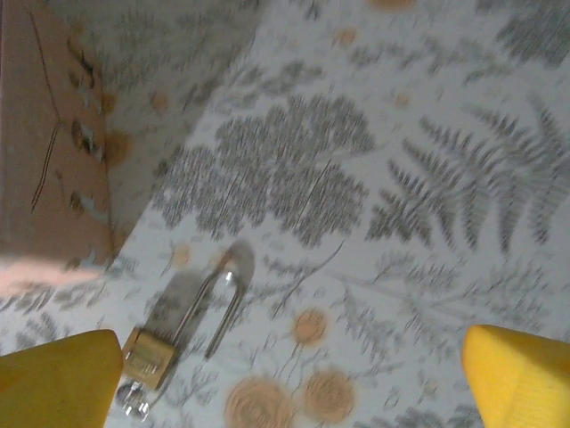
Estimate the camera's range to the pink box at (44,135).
0.188 metres
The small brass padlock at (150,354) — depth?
0.203 metres
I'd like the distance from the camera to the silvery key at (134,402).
0.205 metres
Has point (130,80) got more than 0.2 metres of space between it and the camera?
yes
